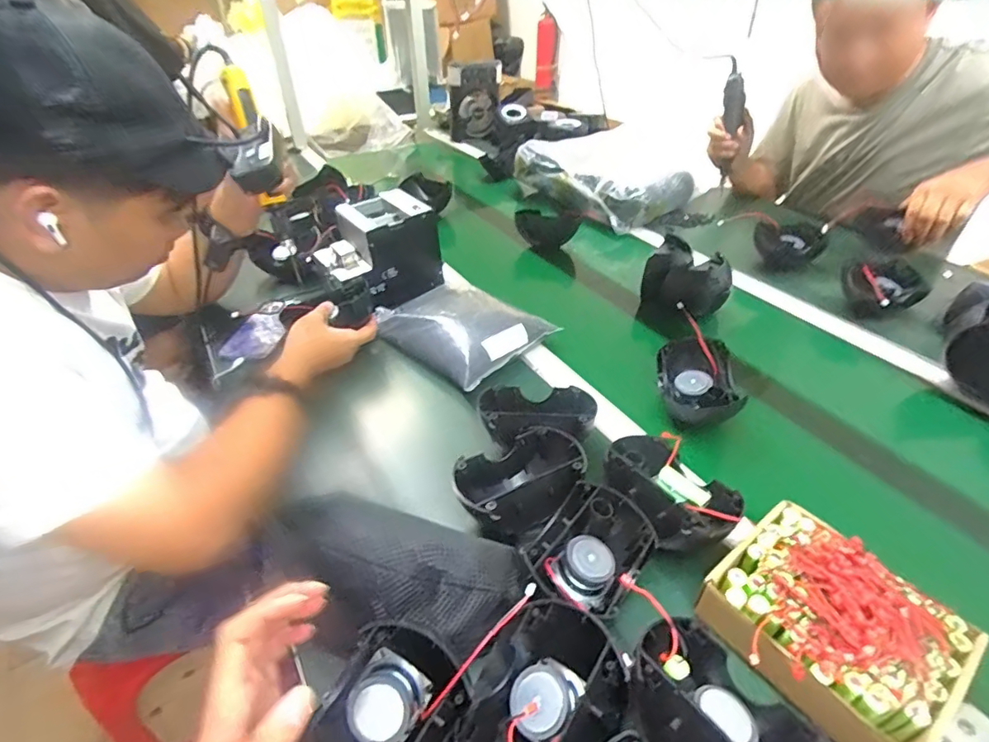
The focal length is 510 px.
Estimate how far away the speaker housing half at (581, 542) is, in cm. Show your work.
Opposite edges: (623, 495), (557, 595)
Real size ≈ 11.0 cm
Apparent size = √((623 - 557)² + (595 - 495)²) = 120 px
Distance from the camera = focal length × real size / apparent size = 510 × 11.0 / 120 = 46.8 cm
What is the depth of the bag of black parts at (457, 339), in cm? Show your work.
Opposite edges: (377, 311), (559, 328)
Real size ≈ 28.0 cm
Apparent size = √((559 - 377)² + (328 - 311)²) = 183 px
Distance from the camera = focal length × real size / apparent size = 510 × 28.0 / 183 = 78.0 cm
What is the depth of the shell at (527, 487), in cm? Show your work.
Opposite edges: (471, 515), (579, 442)
Real size ≈ 13.4 cm
Apparent size = √((579 - 471)² + (515 - 442)²) = 130 px
Distance from the camera = focal length × real size / apparent size = 510 × 13.4 / 130 = 52.6 cm
